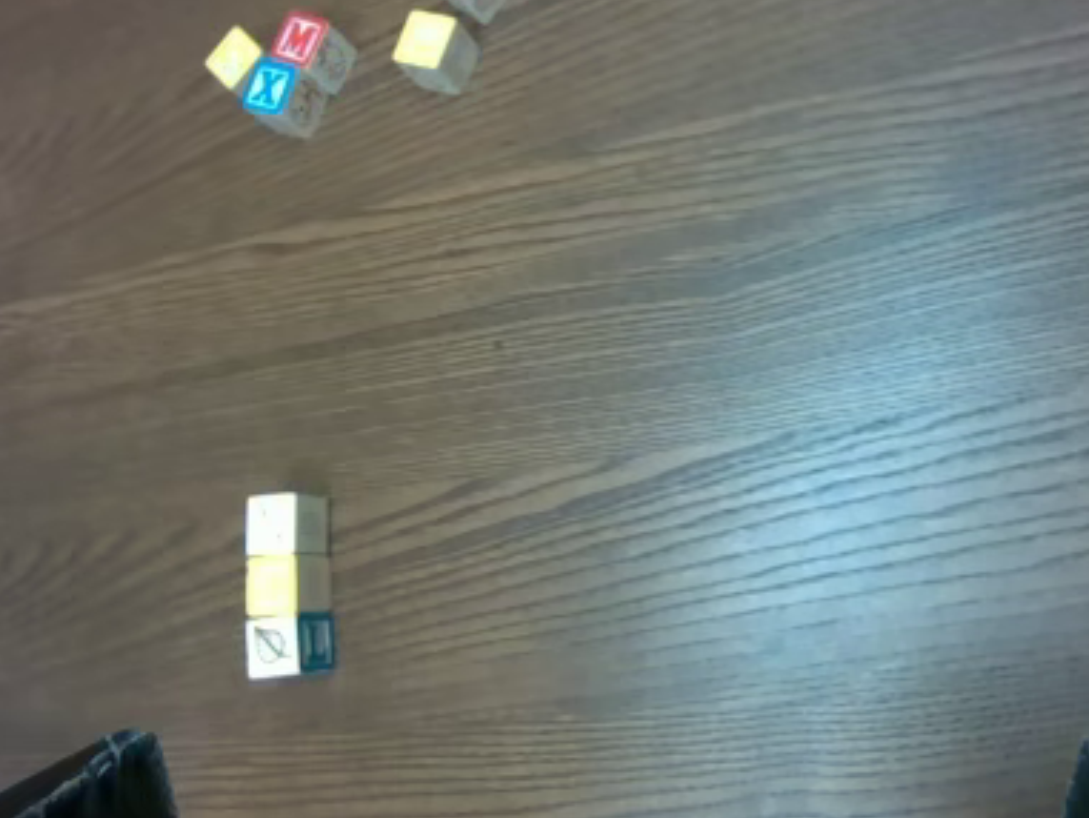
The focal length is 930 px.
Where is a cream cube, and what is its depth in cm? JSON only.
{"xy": [287, 516], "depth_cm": 47.3}
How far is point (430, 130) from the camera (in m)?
0.518
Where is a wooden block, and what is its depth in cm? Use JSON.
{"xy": [438, 50], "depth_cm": 48.9}
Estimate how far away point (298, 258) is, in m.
0.534
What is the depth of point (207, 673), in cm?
51.1
